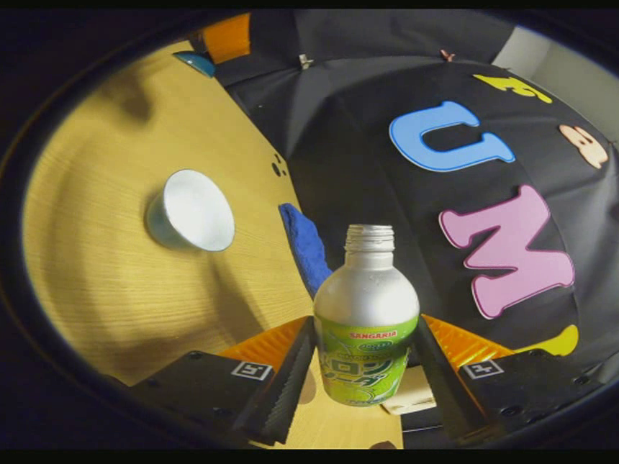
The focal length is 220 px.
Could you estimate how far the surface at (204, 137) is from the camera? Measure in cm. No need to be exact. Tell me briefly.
The estimated depth of the surface at (204, 137) from the camera is 24 cm.
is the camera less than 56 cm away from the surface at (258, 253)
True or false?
true
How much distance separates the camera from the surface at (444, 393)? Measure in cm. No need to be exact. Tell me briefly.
The surface at (444, 393) has a depth from the camera of 5 cm.
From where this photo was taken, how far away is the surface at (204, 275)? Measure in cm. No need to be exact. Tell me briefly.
The distance from the camera to the surface at (204, 275) is 18 cm.
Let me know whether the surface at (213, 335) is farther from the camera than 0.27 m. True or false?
false
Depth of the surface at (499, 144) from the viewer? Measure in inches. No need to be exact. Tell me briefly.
Along the camera's viewing axis, the surface at (499, 144) is 15 in out.
